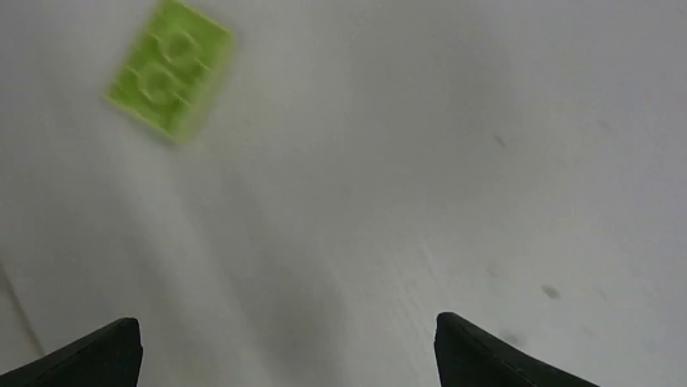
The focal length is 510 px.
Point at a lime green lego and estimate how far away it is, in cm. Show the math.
Pixel: (178, 56)
Edges: (144, 120), (203, 15)
Span in pixels = sqrt((203 - 144)^2 + (120 - 15)^2) = 120 px
Real span: about 5.0 cm
Distance = focal length * real span / span in pixels = 510 * 5.0 / 120 = 21.2 cm
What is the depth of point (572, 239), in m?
0.226
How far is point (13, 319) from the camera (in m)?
0.209
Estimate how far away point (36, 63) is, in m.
0.211
